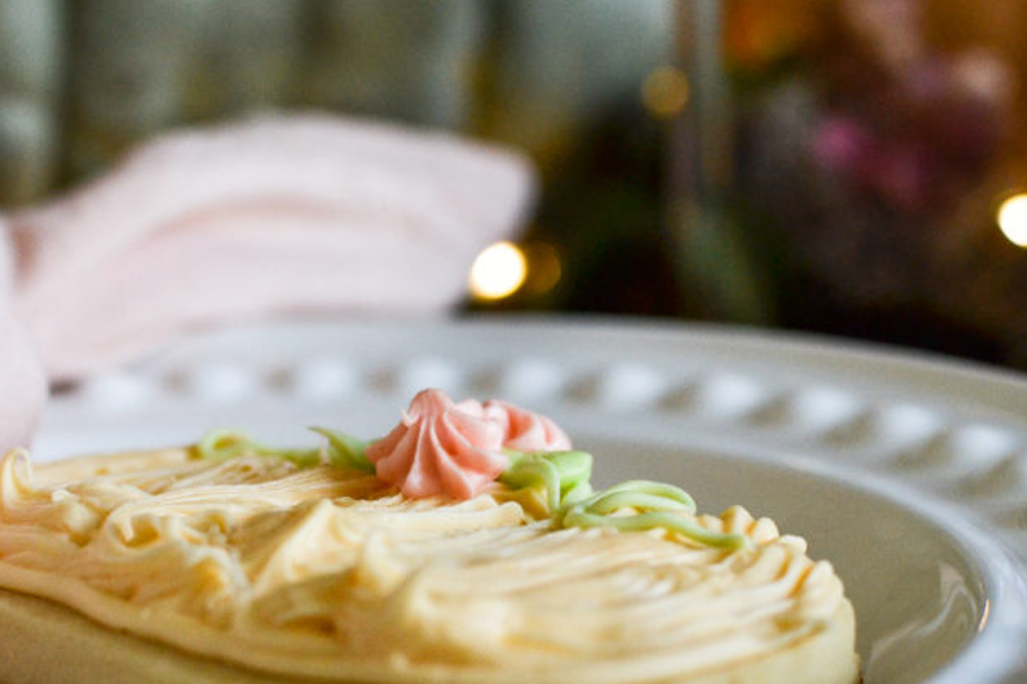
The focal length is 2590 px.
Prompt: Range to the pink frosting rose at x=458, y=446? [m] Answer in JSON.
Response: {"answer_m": 0.251}

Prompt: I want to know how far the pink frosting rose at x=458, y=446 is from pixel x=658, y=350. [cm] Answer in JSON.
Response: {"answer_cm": 7.4}

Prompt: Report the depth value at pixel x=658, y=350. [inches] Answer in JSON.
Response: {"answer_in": 12.6}

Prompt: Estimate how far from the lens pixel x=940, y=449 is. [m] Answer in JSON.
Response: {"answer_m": 0.282}

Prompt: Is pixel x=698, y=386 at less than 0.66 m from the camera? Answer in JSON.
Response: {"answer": true}

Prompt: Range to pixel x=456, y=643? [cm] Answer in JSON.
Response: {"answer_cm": 21.3}

